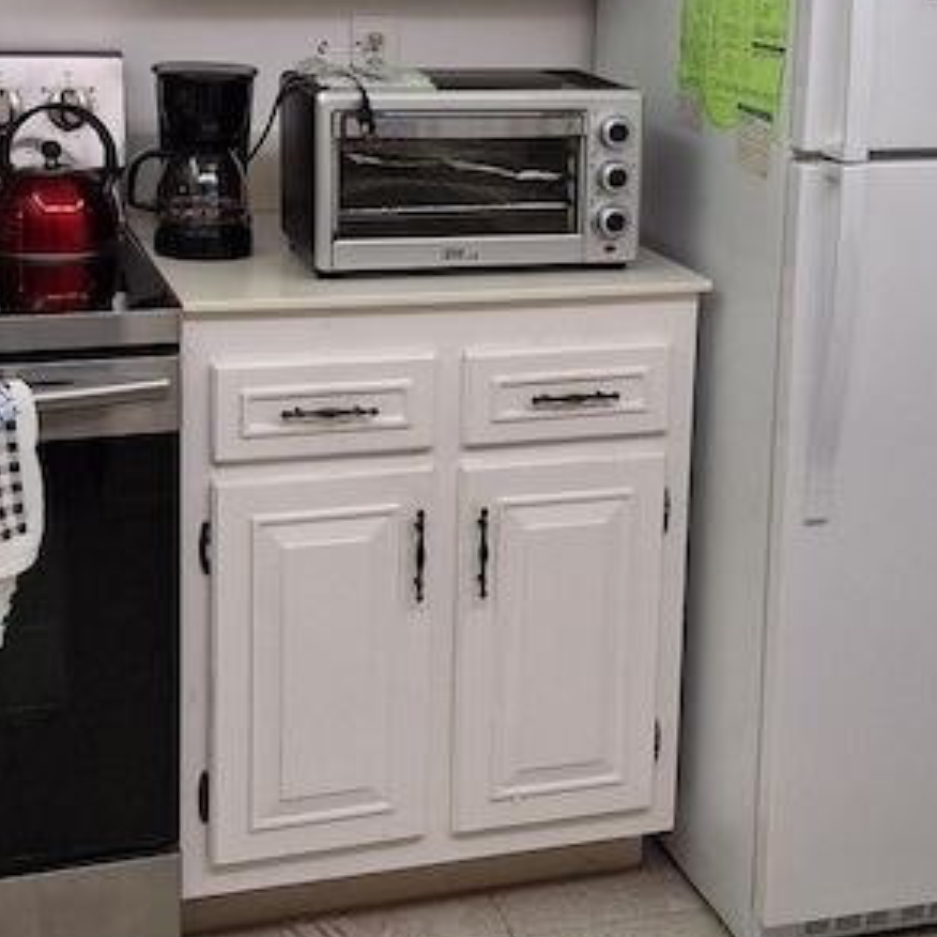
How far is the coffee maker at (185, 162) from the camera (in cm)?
272.3
